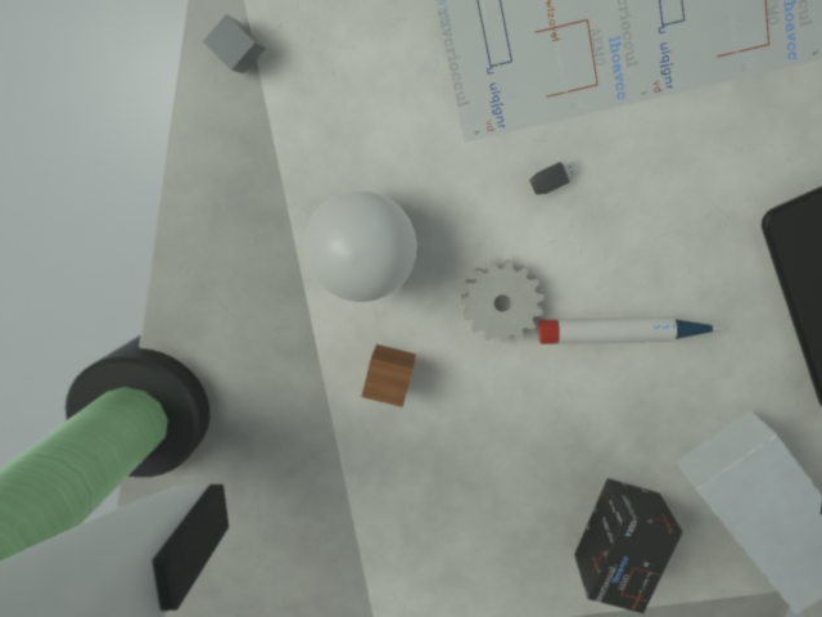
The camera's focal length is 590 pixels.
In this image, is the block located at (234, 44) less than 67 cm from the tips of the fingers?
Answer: Yes.
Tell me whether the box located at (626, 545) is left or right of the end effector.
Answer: Right for the box located at (626, 545).
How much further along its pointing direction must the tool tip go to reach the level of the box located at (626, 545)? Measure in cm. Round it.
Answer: 26 cm ahead.
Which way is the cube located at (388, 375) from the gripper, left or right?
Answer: Hmm, left.
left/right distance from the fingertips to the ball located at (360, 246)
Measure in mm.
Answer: Estimate: 64 mm to the left.
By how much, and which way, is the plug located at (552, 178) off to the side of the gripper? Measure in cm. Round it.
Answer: About 5 cm to the right, I think.
